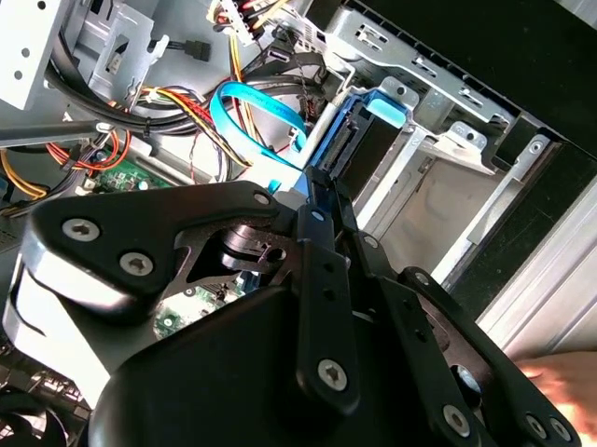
Prompt: Out of the point at (216, 375) and the point at (153, 83), which is closer in?
Response: The point at (216, 375)

Prompt: Which one is less deep in the scene, the point at (315, 359) or the point at (200, 190)?
Response: The point at (315, 359)

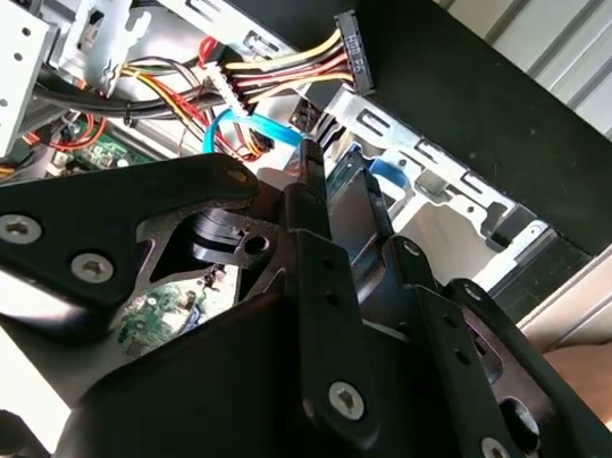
Prompt: Out of the point at (485, 205) and the point at (190, 189), which is closer in?
Response: The point at (190, 189)

Prompt: Which one is less deep in the scene, the point at (42, 52) or the point at (97, 276)?
Response: The point at (97, 276)

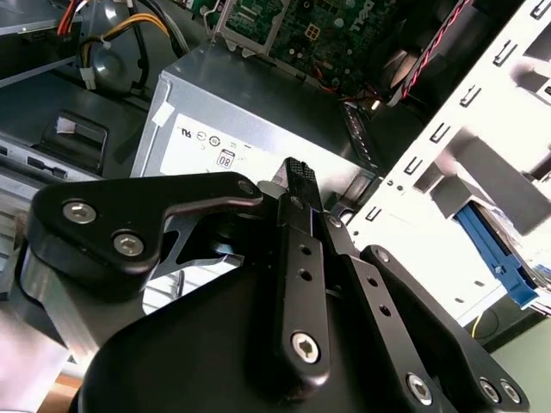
Prompt: Out of the point at (203, 335) and the point at (125, 157), which is closer in?
Response: The point at (203, 335)

Prompt: Which one is less deep in the scene, the point at (184, 357) or the point at (213, 242)?
Response: The point at (184, 357)

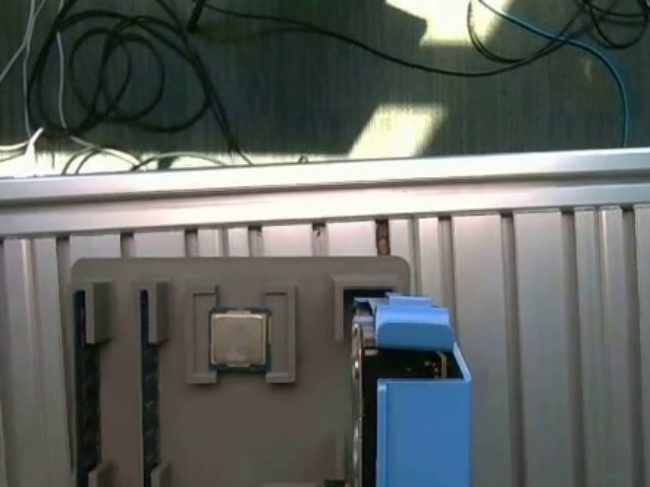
Prompt: Which one is less deep in the scene, the point at (172, 289) or the point at (636, 131)?
Response: The point at (172, 289)

